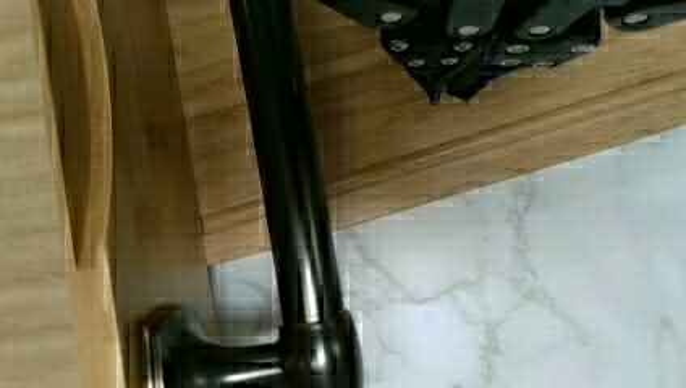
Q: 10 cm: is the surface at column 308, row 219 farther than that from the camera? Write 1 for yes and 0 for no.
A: 1
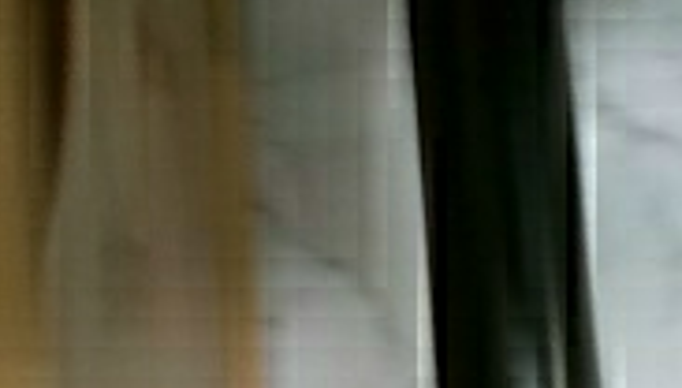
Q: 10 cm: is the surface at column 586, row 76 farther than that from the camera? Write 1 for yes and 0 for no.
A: 1
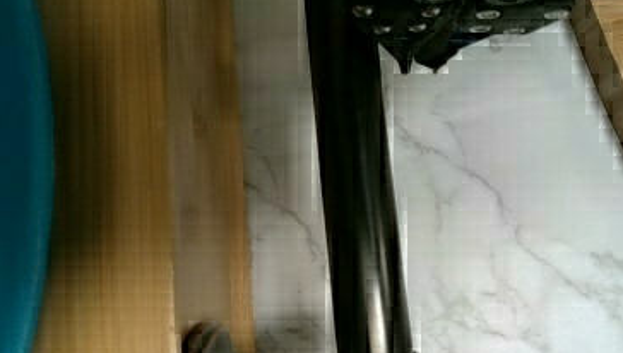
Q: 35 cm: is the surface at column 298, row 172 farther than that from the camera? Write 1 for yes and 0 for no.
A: 0
